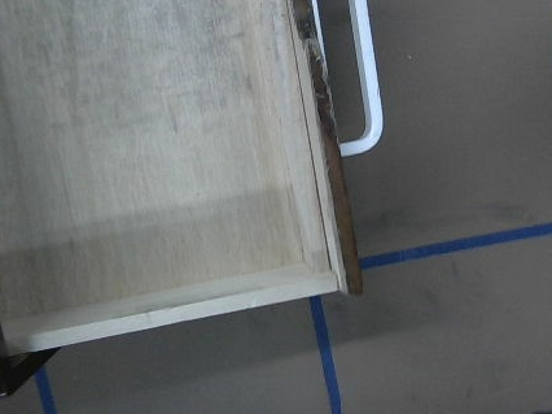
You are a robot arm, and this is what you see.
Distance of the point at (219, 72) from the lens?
0.37 metres.
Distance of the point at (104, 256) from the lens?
0.38 metres.
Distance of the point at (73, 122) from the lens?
0.37 metres.
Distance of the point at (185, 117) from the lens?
0.37 metres.
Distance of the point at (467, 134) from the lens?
0.48 metres.
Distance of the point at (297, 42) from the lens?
0.32 metres.
